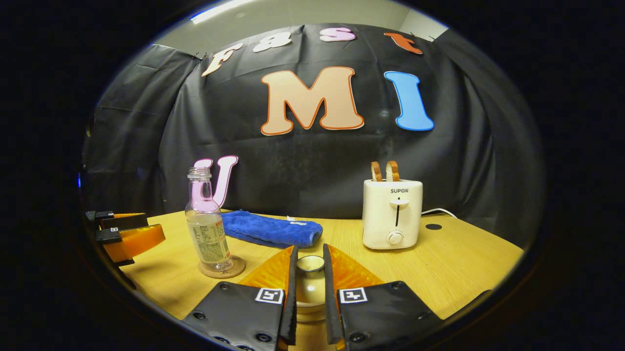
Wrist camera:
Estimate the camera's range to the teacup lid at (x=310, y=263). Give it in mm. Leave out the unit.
118
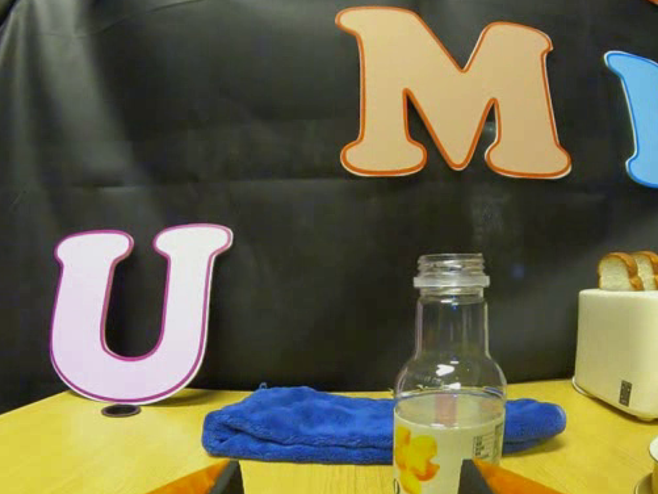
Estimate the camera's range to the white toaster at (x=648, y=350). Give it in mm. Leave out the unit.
330
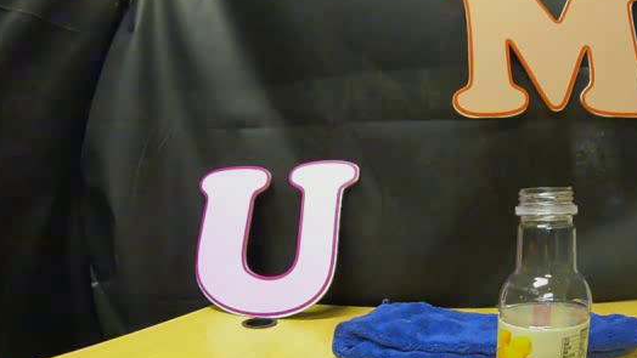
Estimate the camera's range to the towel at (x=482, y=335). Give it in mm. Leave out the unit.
344
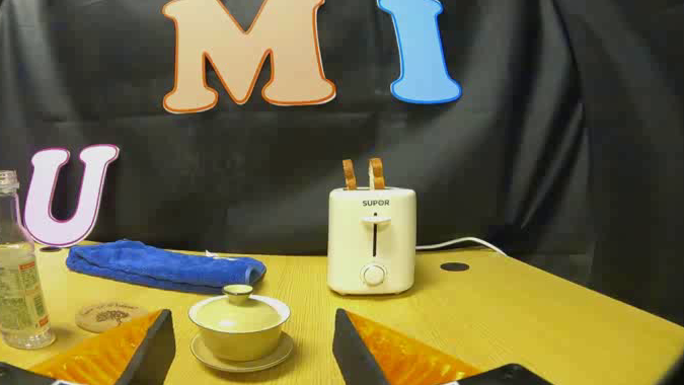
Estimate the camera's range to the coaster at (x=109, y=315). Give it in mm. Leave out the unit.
298
